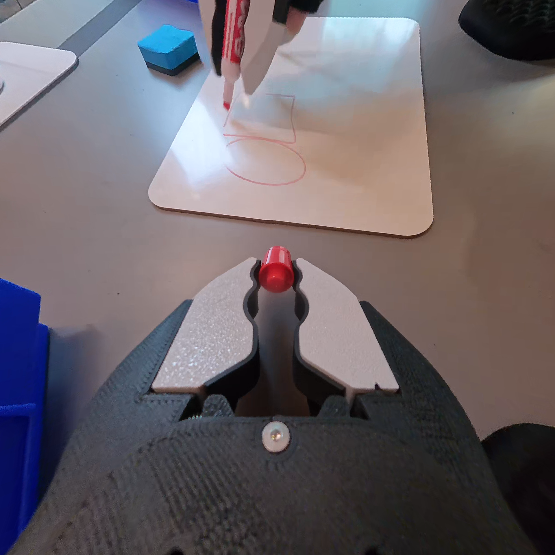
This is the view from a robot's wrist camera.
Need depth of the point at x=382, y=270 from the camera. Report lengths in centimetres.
Roughly 16.1 centimetres.
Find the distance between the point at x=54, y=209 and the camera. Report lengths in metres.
Around 0.200 metres.
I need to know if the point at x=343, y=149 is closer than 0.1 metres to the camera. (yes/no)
No
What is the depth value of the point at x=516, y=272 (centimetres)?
The depth is 15.4 centimetres.
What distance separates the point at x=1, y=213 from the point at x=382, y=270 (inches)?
Roughly 12.5 inches.
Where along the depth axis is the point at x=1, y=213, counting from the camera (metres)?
I'd estimate 0.202 metres.
